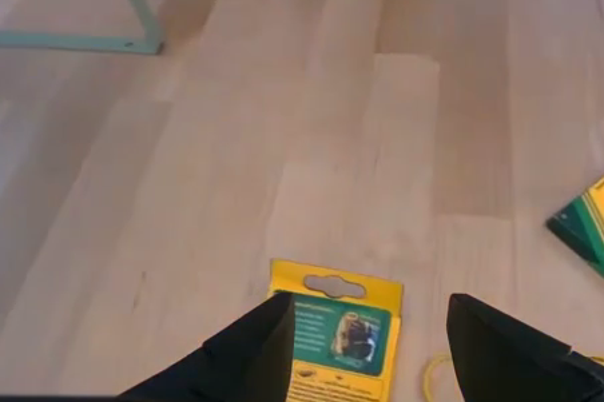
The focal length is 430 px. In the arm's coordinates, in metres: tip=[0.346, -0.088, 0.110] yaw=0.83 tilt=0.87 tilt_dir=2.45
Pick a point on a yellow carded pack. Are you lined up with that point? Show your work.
Yellow carded pack: at (333, 381)
Going straight down, the gripper lands at: (365, 393)
Gap right in the image ≈ -0.015 m
Gap up in the image ≈ 0.006 m
Image right, in the arm's axes = (cos(yaw), sin(yaw)) = (cos(0.83), sin(0.83)) = (0.675, 0.738)
Image up, in the arm's axes = (-sin(yaw), cos(yaw)) = (-0.738, 0.675)
Move = gap right × image right + gap up × image up = -0.015 × (0.675, 0.738) + 0.006 × (-0.738, 0.675) = (-0.015, -0.007) m
Goal = tip + move = (0.346, -0.088) + (-0.015, -0.007) = (0.331, -0.095) m
Distance to move = √((-0.015)² + (-0.007)²) = 0.017 m
Lined up (within 0.02 m)? 0.017 < 0.02, so yes
